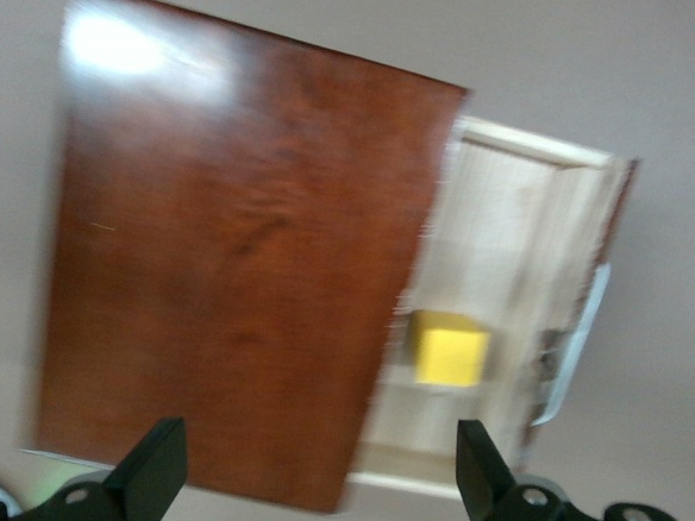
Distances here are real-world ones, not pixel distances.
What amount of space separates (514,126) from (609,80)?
0.112 meters

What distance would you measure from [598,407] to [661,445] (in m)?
0.107

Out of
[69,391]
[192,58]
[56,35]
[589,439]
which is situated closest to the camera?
[192,58]

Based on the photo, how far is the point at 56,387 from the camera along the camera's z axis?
34.5 centimetres

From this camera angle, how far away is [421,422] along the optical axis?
58.5cm

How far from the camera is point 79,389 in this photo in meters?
0.344

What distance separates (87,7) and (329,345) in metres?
0.270

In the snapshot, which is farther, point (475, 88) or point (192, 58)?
point (475, 88)

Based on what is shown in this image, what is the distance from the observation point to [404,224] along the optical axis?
1.049ft

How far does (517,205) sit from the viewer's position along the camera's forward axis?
1.729 ft

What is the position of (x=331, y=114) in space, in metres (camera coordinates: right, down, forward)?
(-0.010, -0.095, 0.304)

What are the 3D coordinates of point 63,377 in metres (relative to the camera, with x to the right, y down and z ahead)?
(-0.213, 0.088, 0.343)

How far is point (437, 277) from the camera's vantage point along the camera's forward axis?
0.545m

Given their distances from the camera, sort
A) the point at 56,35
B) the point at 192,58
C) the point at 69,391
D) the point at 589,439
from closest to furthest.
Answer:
the point at 192,58, the point at 69,391, the point at 56,35, the point at 589,439

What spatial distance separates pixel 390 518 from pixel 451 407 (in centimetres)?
18.4

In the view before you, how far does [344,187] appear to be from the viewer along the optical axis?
31.4 cm

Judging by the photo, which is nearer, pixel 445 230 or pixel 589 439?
pixel 445 230

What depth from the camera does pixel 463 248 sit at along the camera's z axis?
538 millimetres

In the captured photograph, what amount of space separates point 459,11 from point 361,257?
0.323 meters

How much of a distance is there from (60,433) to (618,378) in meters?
0.606

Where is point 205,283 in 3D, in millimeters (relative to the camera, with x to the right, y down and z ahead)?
(-101, 17, 327)

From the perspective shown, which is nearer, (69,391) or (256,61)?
(256,61)

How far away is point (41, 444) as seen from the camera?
355 millimetres
